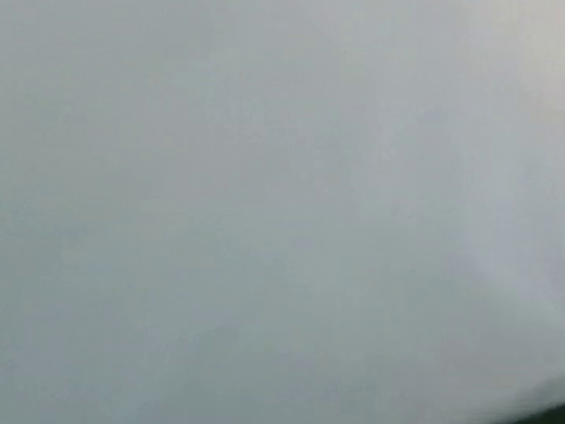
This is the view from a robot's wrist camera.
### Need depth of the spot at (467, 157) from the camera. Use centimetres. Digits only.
18.2

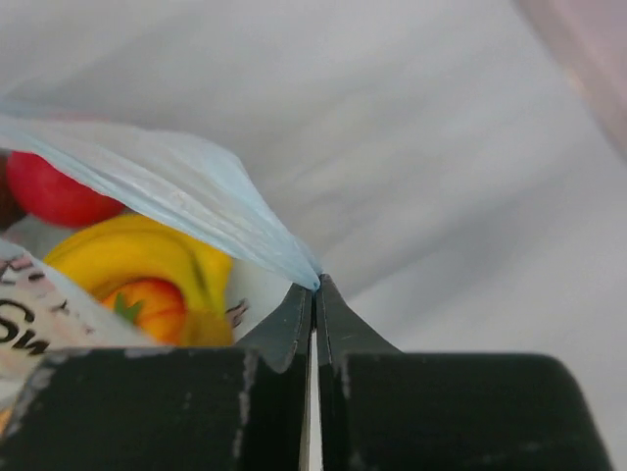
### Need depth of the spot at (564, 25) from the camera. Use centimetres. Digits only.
29.9

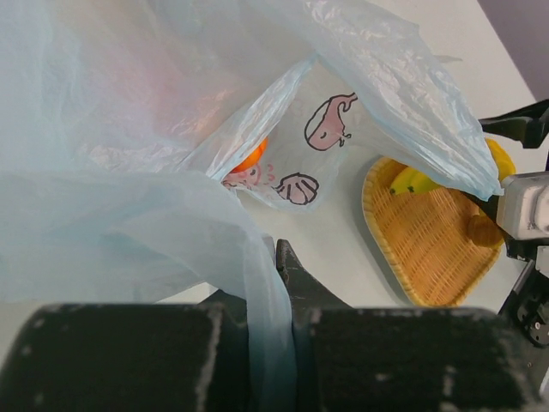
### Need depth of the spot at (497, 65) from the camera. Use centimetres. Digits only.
54.5

